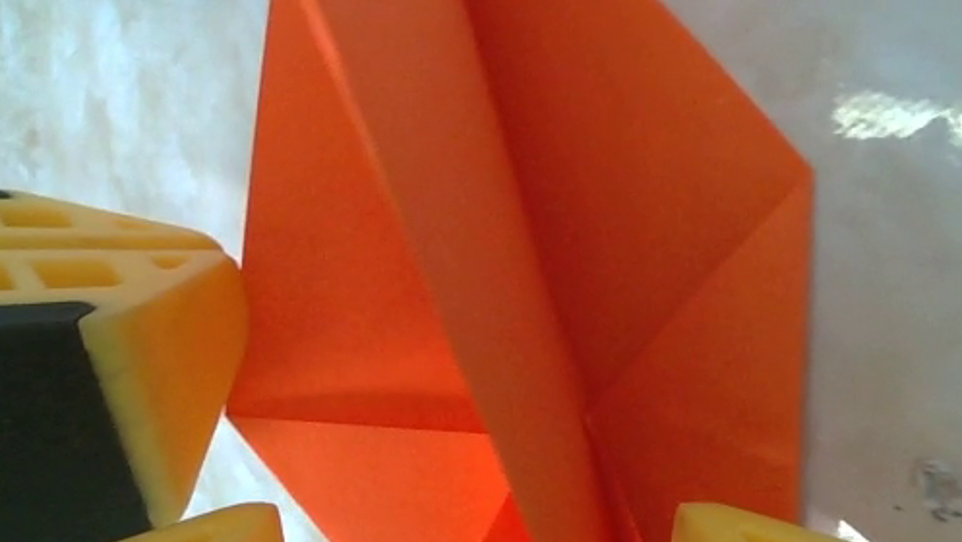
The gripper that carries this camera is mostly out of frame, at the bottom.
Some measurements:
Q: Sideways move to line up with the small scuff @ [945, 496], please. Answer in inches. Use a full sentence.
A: To be in line with the small scuff @ [945, 496], the fingertips should slide 2 in right.
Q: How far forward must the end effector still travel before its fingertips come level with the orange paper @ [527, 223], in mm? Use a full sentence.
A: Measured along the approach axis, the fingertips are short of the orange paper @ [527, 223] by 44 mm.
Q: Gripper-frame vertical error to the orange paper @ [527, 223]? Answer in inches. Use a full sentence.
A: The TCP, moving up or down in the gripper's frame to center on the orange paper @ [527, 223], needs to go 1 in up.
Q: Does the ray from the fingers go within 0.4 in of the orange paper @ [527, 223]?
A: No.
